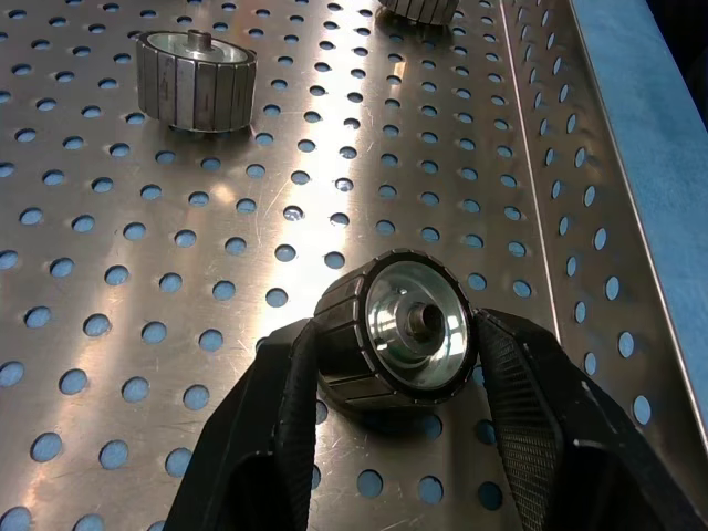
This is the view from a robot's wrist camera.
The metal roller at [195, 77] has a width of 3.6 centimeters.
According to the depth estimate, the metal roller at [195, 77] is 13.1 centimeters from the camera.
